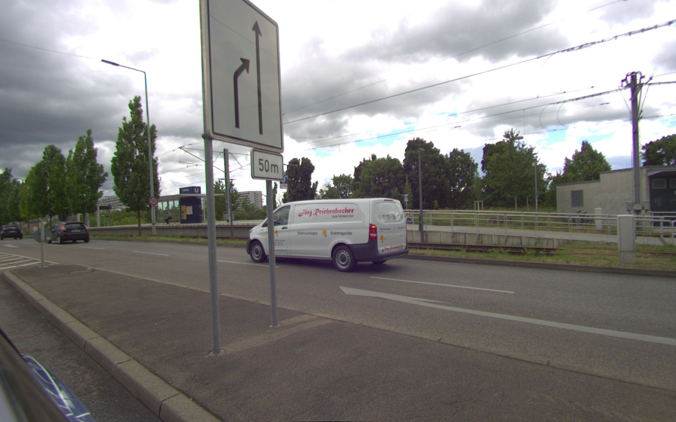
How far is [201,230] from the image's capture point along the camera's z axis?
30.5 m

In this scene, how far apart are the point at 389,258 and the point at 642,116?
1711 cm

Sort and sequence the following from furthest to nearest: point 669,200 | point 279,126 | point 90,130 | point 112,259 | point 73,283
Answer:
point 90,130
point 669,200
point 112,259
point 73,283
point 279,126

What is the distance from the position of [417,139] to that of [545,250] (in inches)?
1388

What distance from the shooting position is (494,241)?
15948mm

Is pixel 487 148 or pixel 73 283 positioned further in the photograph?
pixel 487 148

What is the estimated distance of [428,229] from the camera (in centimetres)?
902

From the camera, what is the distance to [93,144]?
111 ft

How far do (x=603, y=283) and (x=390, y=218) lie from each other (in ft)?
14.0

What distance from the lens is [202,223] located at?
34909mm

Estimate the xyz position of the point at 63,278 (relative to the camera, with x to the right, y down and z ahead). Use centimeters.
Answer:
(-613, 153, 801)

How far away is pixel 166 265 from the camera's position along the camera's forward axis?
1105 centimetres

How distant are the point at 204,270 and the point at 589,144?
152 feet

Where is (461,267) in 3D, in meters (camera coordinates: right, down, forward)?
(3.45, 1.49, 9.41)

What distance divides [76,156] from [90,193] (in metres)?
3.51

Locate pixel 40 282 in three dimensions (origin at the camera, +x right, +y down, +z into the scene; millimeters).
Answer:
(-6422, 1546, 7726)

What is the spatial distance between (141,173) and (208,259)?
1650cm

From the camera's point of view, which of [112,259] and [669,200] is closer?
[112,259]

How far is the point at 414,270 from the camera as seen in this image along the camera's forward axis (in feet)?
29.6

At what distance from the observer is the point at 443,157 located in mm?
44490

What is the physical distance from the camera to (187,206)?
1371 inches

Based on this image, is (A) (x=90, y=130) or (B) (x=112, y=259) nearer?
(B) (x=112, y=259)

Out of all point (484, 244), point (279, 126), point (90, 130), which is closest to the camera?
point (279, 126)
